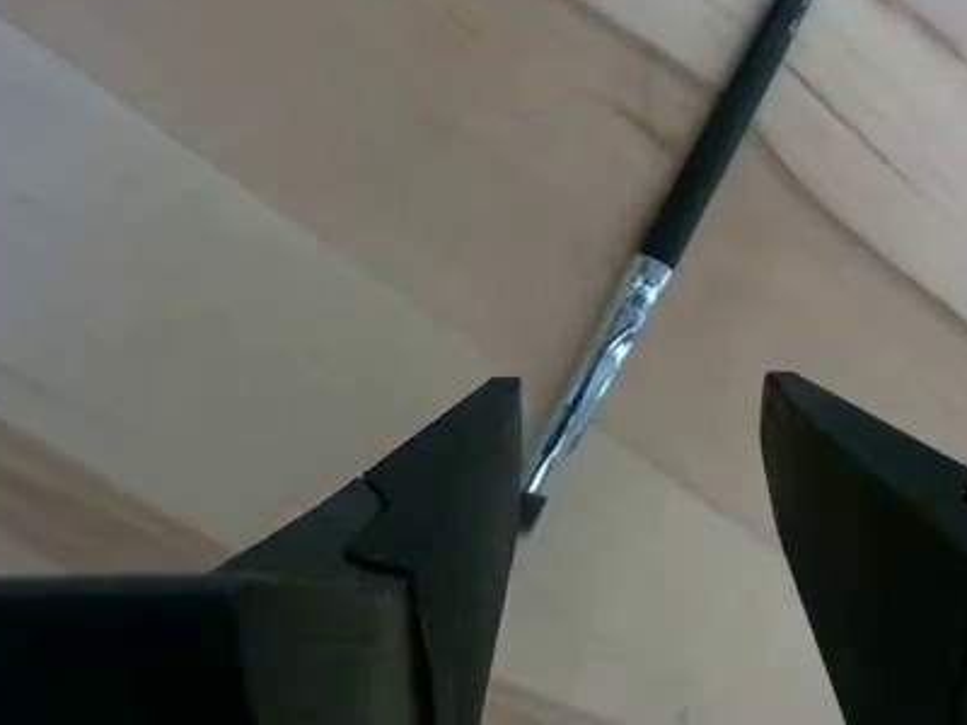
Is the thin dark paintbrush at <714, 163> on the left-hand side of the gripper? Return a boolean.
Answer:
False
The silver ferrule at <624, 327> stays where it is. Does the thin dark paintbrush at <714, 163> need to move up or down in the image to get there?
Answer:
Down.
